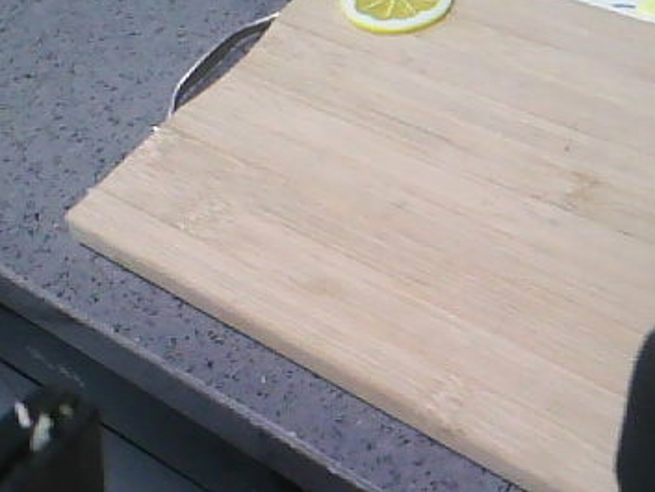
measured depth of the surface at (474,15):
45.7 cm.
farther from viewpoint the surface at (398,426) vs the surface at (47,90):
The surface at (47,90).
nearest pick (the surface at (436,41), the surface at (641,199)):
The surface at (641,199).
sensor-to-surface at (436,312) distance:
35.2 cm.
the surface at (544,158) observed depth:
39.4 cm.
